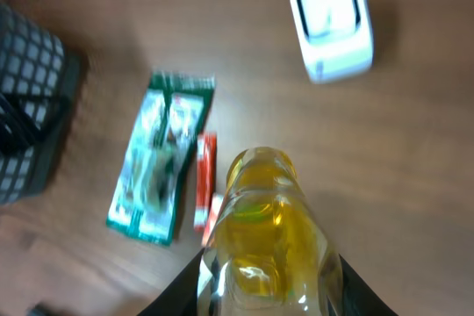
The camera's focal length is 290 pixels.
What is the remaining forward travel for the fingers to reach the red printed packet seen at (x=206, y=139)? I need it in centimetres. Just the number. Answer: 37.2
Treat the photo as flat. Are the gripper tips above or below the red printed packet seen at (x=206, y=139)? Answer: below
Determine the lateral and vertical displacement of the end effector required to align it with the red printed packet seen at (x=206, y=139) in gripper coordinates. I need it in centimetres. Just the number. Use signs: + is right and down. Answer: -11.0, 9.8
